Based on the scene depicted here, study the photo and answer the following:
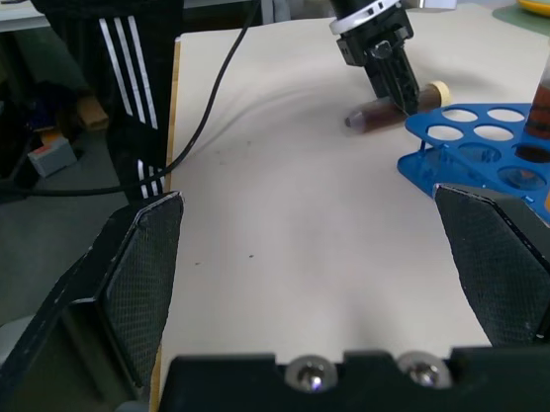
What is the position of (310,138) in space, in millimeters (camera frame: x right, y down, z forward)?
(34, -64, 370)

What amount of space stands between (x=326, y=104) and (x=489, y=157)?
19.7 centimetres

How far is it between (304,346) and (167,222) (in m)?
0.141

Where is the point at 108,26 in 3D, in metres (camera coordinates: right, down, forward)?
(-0.344, -0.373, 0.790)

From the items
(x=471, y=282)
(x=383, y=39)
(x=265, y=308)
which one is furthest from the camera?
(x=383, y=39)

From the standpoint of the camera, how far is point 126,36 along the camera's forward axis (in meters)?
0.805

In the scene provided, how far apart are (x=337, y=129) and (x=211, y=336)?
24.2cm

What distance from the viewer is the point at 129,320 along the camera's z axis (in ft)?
0.226

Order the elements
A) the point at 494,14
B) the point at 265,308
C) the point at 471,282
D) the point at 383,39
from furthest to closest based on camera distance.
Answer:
the point at 494,14, the point at 383,39, the point at 265,308, the point at 471,282

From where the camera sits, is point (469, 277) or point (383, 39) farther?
point (383, 39)

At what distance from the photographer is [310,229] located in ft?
0.898

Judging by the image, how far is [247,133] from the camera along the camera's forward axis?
38.5 cm

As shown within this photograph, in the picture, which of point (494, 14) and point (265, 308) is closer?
point (265, 308)

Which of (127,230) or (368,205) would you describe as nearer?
(127,230)

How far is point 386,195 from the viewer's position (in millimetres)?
300

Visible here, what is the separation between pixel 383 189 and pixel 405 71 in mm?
116

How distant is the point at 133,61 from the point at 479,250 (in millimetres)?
893

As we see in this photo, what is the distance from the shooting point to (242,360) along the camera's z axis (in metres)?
0.052

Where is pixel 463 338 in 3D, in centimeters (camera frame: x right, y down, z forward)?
(9.9, 7.0, 20.4)

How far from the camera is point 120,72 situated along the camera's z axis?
84.8 centimetres

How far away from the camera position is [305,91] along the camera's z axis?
448 mm

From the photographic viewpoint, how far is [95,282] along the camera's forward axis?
6.3 cm

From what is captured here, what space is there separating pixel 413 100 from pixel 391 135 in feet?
0.124
